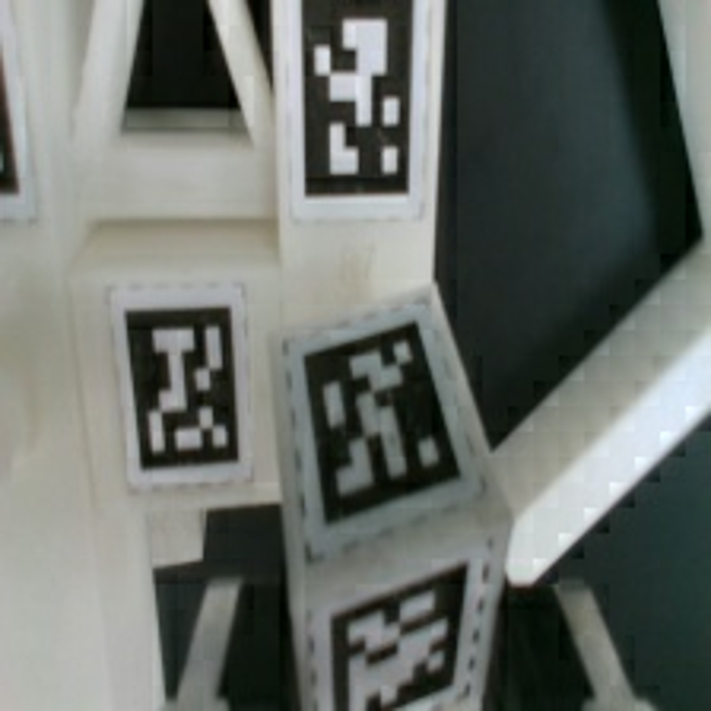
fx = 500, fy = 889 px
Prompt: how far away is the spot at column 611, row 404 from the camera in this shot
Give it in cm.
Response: 19.7cm.

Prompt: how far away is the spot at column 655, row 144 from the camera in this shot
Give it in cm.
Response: 19.8cm.

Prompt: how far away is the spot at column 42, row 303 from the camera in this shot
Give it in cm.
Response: 12.6cm.

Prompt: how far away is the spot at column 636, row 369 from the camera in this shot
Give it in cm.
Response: 19.8cm.

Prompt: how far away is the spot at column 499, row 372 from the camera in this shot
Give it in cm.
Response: 21.4cm.

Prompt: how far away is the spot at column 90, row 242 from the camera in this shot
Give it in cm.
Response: 13.0cm.

